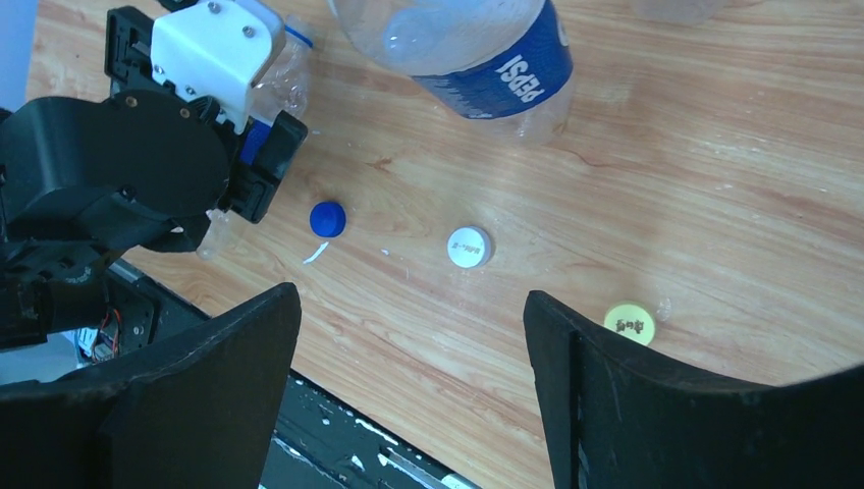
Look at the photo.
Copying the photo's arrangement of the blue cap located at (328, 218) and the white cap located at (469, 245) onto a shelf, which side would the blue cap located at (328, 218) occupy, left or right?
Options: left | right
left

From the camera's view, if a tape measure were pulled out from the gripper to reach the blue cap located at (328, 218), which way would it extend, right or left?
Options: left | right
left

